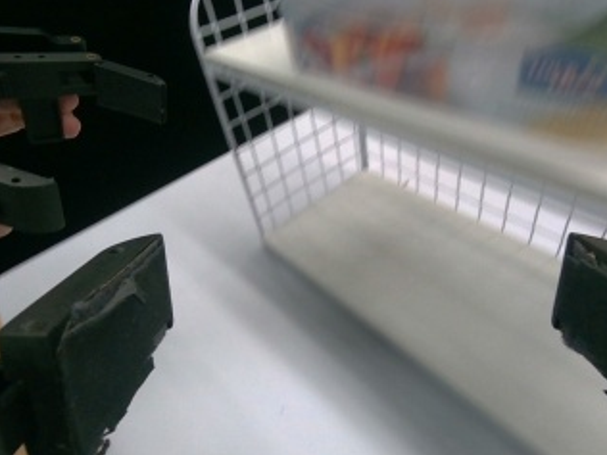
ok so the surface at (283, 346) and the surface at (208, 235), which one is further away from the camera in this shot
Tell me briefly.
The surface at (208, 235) is farther.
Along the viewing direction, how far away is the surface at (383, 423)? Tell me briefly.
Around 28.5 centimeters.
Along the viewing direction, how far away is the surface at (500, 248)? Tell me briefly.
Around 35.8 centimeters.
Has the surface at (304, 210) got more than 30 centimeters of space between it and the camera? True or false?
True.
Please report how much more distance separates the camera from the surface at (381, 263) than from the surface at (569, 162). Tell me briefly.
It's 23.1 centimeters farther away.
